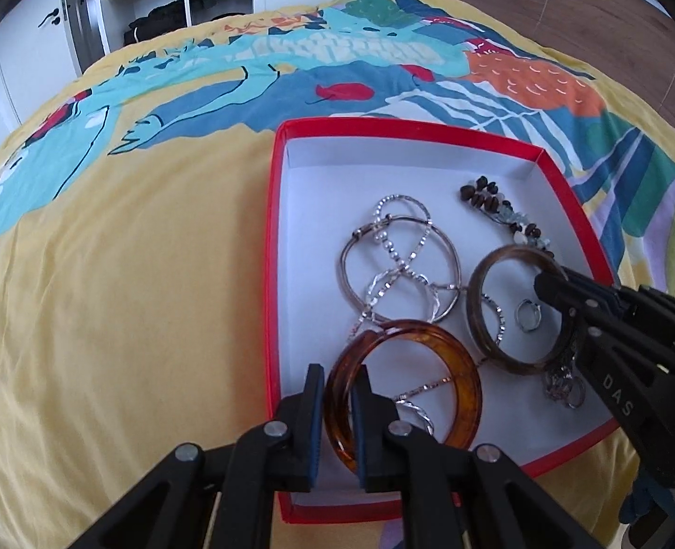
Depth estimate for pixel [187, 505], please. Use m. Just the number.
0.043
Estimate the distance from the camera to the yellow patterned duvet at pixel [129, 310]. Use m. Just the number.
0.131
how far away is pixel [310, 133] from the yellow patterned duvet at pixel [129, 310]
Use m. Just the number.
0.152
I'd like to know how much farther pixel [462, 90] is than pixel [428, 137] from where the camera is. Use m. Just the number.
0.129
Quick one: pixel [544, 350] or pixel [310, 133], which is farther out from the camera?
pixel [310, 133]
please estimate depth for pixel [341, 54]
Use m. Just the number.
0.344
